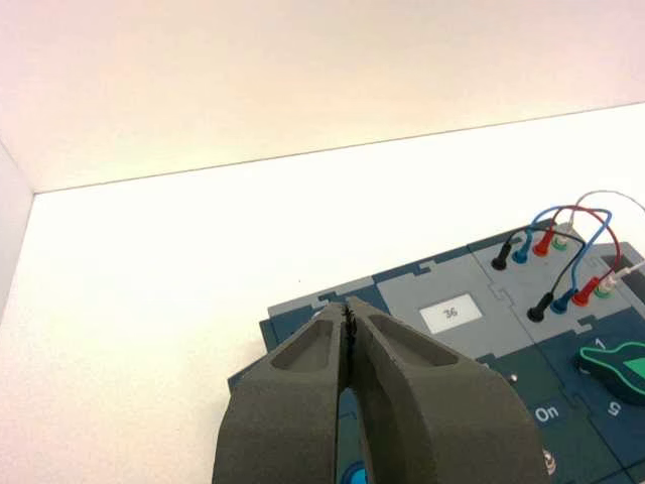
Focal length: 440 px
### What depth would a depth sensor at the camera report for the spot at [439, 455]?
0.069m.

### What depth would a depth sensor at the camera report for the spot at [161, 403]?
0.422m.

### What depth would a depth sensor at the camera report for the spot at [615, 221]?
0.546m.

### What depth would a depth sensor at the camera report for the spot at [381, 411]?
0.111m.

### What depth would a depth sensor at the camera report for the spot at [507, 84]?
0.621m.

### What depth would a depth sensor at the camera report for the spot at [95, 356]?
0.455m.

